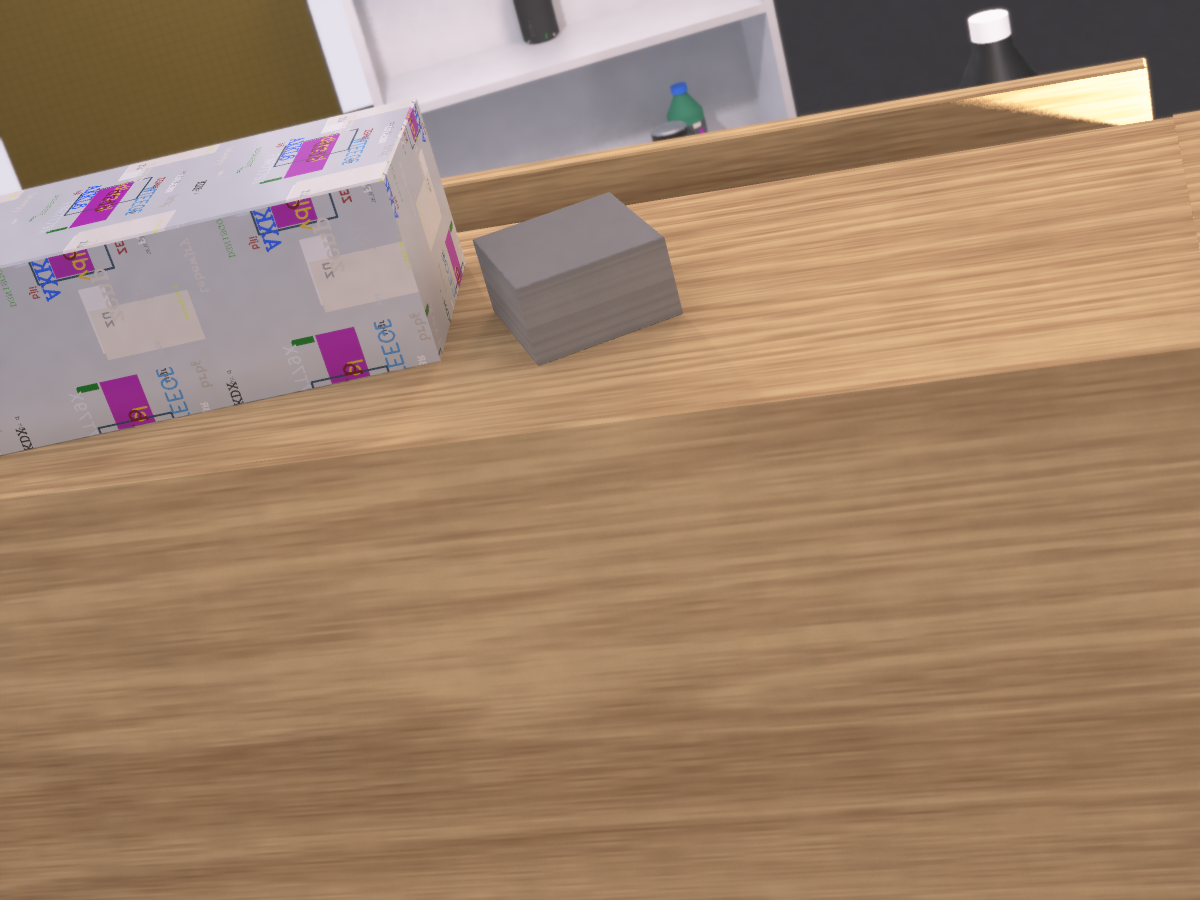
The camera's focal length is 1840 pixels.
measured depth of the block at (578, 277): 59.3 cm
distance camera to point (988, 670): 56.9 cm
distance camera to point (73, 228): 63.0 cm
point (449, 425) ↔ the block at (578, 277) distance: 6.4 cm
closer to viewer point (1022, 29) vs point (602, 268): Point (602, 268)
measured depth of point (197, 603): 61.9 cm
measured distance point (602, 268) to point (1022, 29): 443.3 cm
